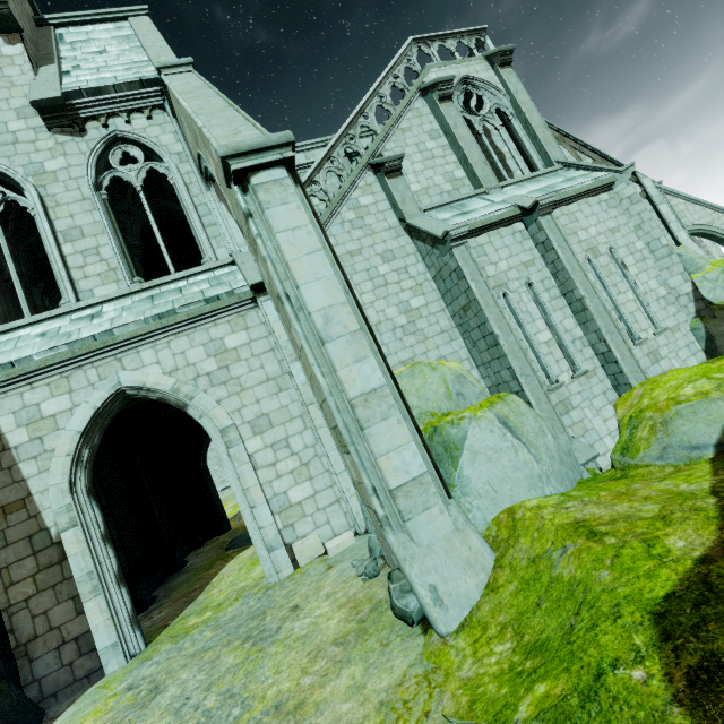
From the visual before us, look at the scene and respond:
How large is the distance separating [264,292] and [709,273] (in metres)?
14.4

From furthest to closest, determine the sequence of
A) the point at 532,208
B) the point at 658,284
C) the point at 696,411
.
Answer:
1. the point at 658,284
2. the point at 532,208
3. the point at 696,411

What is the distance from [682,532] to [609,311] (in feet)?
30.4

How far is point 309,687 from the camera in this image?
11.8 feet

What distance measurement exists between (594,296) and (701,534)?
9.30m

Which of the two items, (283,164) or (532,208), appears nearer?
(283,164)

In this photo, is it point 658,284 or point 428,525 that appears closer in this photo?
point 428,525

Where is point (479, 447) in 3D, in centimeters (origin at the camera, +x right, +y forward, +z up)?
(153, 473, -112)

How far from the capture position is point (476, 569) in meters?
3.66

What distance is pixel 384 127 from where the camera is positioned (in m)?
11.9

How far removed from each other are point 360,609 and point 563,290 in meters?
9.98

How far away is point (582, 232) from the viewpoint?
452 inches

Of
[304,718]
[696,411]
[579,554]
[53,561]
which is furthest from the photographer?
[53,561]

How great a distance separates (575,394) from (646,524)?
316 inches

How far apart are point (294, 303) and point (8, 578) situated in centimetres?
739

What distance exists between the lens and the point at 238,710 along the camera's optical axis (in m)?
3.74

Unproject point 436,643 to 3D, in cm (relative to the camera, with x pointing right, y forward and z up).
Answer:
(68, 330, -256)

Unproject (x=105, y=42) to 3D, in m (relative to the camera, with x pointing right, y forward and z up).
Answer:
(-8.33, 11.77, 10.39)

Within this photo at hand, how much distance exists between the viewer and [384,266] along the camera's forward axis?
1095 centimetres

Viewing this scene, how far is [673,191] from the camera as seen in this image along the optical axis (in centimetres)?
1875

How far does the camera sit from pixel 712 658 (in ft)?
5.63

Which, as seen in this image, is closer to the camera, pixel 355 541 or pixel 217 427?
pixel 355 541

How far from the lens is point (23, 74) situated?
941 cm
